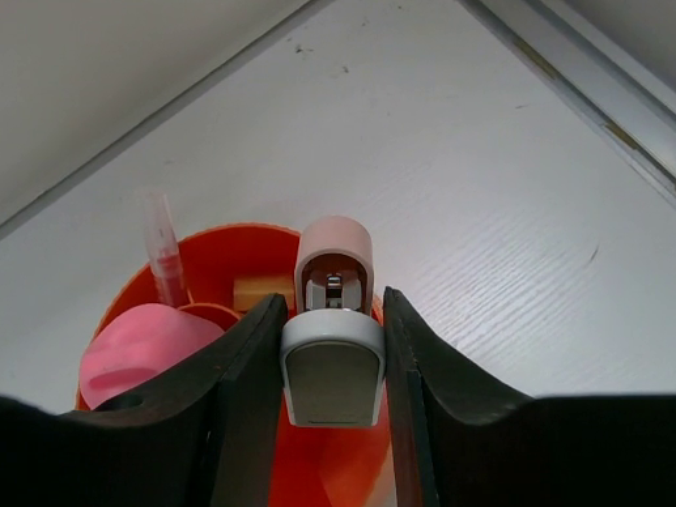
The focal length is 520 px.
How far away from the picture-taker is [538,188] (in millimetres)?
302

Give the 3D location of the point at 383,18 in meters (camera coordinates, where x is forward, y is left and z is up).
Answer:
(0.374, -0.034, 0.174)

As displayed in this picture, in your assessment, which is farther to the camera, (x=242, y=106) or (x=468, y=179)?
(x=242, y=106)

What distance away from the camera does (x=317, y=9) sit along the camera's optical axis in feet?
1.335

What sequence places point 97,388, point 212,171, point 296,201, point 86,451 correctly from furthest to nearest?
point 212,171
point 296,201
point 97,388
point 86,451

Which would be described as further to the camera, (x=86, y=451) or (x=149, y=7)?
(x=149, y=7)

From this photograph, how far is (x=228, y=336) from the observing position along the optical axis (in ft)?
0.359

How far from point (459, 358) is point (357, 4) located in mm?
359

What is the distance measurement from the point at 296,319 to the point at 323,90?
0.285 metres

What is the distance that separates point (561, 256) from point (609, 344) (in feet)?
0.173

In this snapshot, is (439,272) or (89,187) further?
(89,187)

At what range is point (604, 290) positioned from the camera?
274 millimetres

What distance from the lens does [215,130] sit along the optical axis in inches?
15.21

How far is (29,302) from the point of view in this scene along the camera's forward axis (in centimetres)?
38.7

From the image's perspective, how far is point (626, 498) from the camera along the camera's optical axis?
0.099 ft

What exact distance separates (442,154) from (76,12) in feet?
0.838

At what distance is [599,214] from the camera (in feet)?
0.942

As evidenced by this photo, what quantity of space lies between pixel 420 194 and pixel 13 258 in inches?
12.49

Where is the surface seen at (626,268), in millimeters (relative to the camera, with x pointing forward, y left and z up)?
(274, -157, -8)

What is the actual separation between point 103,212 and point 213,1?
0.582ft

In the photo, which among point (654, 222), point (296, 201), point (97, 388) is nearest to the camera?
point (97, 388)

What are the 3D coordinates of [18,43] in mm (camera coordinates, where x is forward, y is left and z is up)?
(332, 206, 136)

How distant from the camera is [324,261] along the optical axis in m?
0.146
